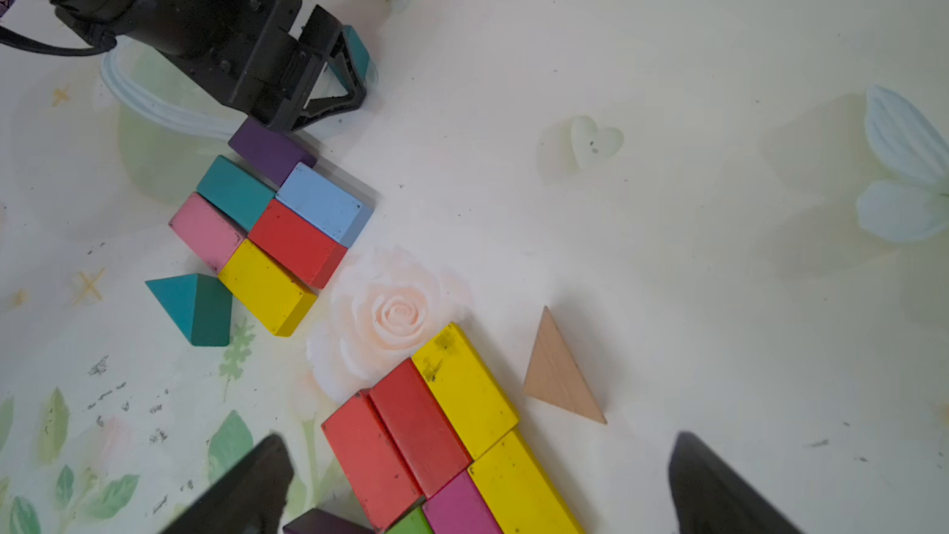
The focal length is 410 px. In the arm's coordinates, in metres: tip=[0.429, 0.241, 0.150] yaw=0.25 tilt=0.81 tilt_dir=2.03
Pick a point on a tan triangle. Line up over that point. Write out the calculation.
Tan triangle: at (555, 382)
Spot straight below the gripper: (531, 402)
Gap right in the picture ~ 0.014 m
Gap up in the picture ~ 0.011 m
Picture right, in the arm's axes = (cos(yaw), sin(yaw)) = (cos(0.25), sin(0.25)) = (0.969, 0.247)
Picture up, in the arm's axes = (-sin(yaw), cos(yaw)) = (-0.247, 0.969)
Move = gap right * picture right + gap up * picture up = 0.014 * (0.969, 0.247) + 0.011 * (-0.247, 0.969) = (0.011, 0.014) m
Target = tip + move = (0.429, 0.241) + (0.011, 0.014) = (0.440, 0.255) m
Distance to move = sqrt(0.011**2 + 0.014**2) = 0.018 m
Lined up before moving (within 0.02 m)? 0.018 < 0.02, so yes
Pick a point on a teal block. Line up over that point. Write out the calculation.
Teal block: at (192, 296)
Spot straight below the gripper: (531, 402)
Gap right in the picture ~ -0.201 m
Gap up in the picture ~ 0.052 m
Picture right, in the arm's axes = (cos(yaw), sin(yaw)) = (cos(0.25), sin(0.25)) = (0.969, 0.247)
Picture up, in the arm's axes = (-sin(yaw), cos(yaw)) = (-0.247, 0.969)
Move = gap right * picture right + gap up * picture up = -0.201 * (0.969, 0.247) + 0.052 * (-0.247, 0.969) = (-0.208, 0.001) m
Target = tip + move = (0.429, 0.241) + (-0.208, 0.001) = (0.221, 0.242) m
Distance to move = sqrt((-0.208)**2 + 0.001**2) = 0.208 m
Lined up before moving (within 0.02 m)? 0.208 >= 0.02, so no
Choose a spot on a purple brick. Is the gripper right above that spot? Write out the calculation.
Purple brick: at (265, 147)
Spot straight below the gripper: (531, 402)
Gap right in the picture ~ -0.177 m
Gap up in the picture ~ 0.148 m
Picture right, in the arm's axes = (cos(yaw), sin(yaw)) = (cos(0.25), sin(0.25)) = (0.969, 0.247)
Picture up, in the arm's axes = (-sin(yaw), cos(yaw)) = (-0.247, 0.969)
Move = gap right * picture right + gap up * picture up = -0.177 * (0.969, 0.247) + 0.148 * (-0.247, 0.969) = (-0.208, 0.100) m
Target = tip + move = (0.429, 0.241) + (-0.208, 0.100) = (0.221, 0.341) m
Distance to move = sqrt((-0.208)**2 + 0.100**2) = 0.231 m
Lined up (within 0.02 m)? 0.231 >= 0.02, so no
